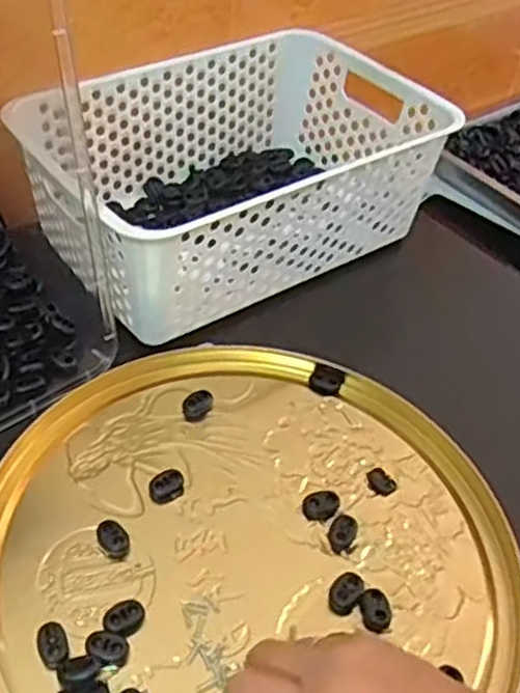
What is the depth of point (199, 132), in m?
0.54
